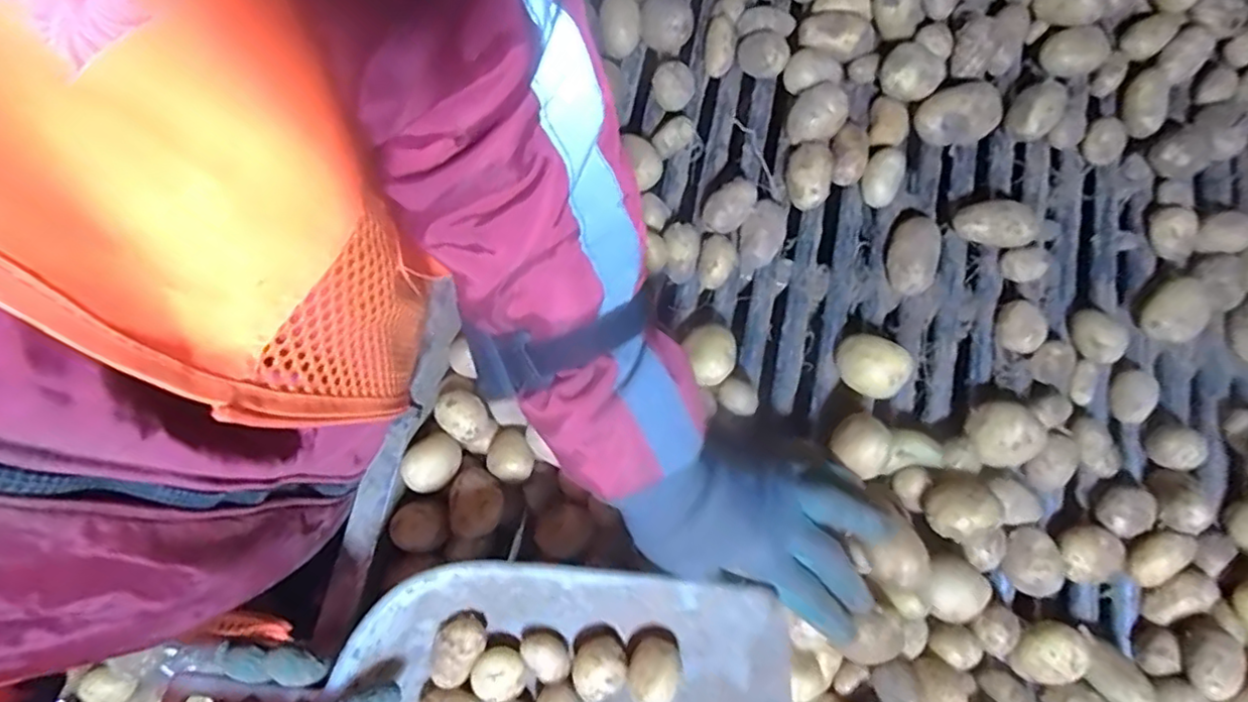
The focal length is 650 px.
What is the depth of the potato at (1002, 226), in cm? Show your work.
Endpoints: (953, 215), (1041, 230)
Real size ≈ 7.4 cm
Size in the image = sqrt((1041 - 953)^2 + (230 - 215)^2) = 89 px
Depth = focal length * real size / size in the image = 650 * 7.4 / 89 = 54.0 cm
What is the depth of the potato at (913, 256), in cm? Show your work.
Endpoints: (919, 215), (905, 296)
Real size ≈ 6.8 cm
Size in the image = sqrt((919 - 905)^2 + (296 - 215)^2) = 82 px
Depth = focal length * real size / size in the image = 650 * 6.8 / 82 = 53.9 cm
